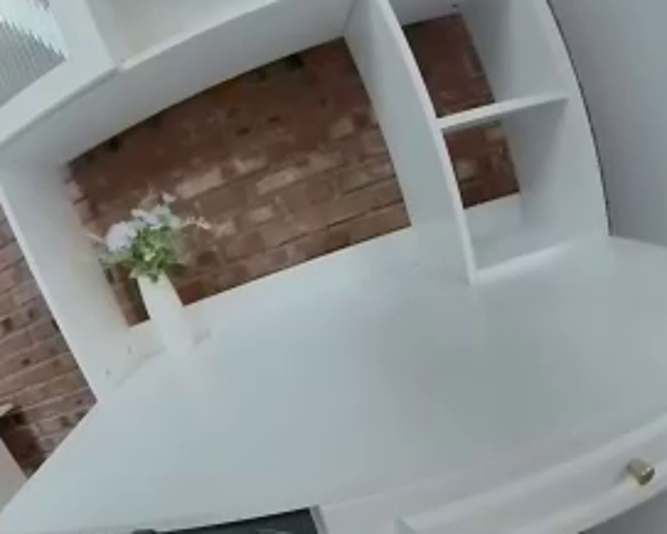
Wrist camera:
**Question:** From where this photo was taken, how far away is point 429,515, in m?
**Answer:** 0.289 meters

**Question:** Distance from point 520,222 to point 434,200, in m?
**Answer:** 0.312 meters

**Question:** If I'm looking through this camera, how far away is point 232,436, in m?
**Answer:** 0.375 meters

